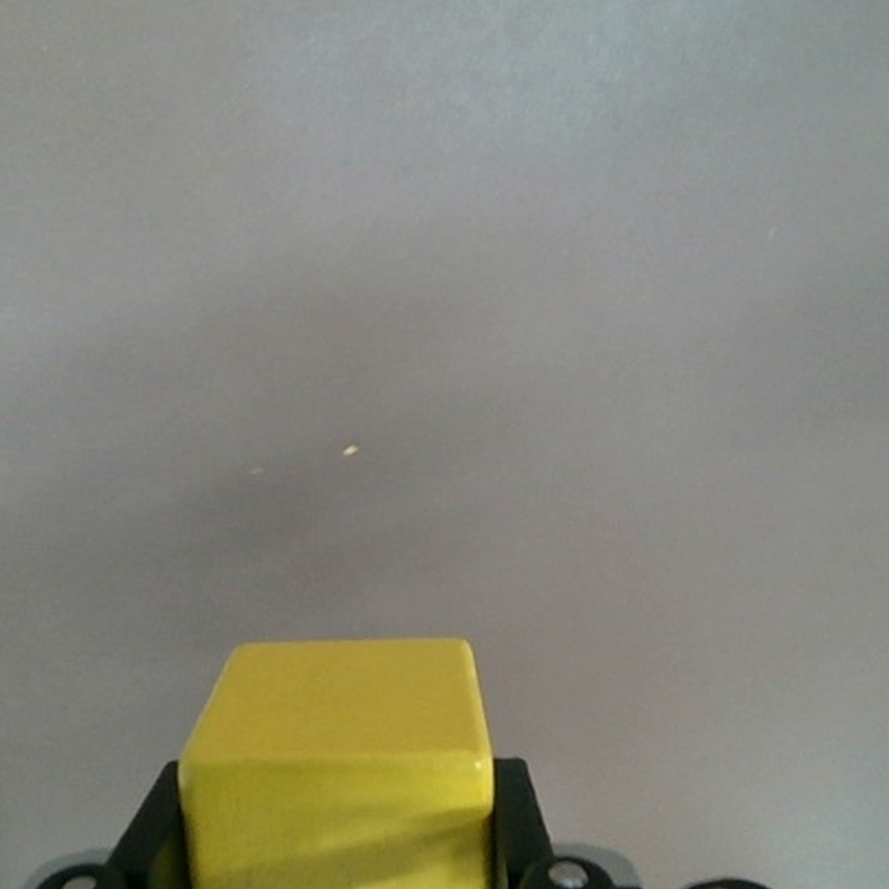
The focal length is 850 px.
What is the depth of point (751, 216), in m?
0.35
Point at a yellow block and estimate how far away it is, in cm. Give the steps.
Position in the image: (331, 793)
Edges: (185, 827), (491, 827)
Apparent span = 491 - 185 = 306 px
Physical span: about 4.8 cm
Depth = focal length * physical span / apparent span = 850 * 4.8 / 306 = 13.3 cm
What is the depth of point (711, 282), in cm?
35.9
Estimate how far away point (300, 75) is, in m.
0.34
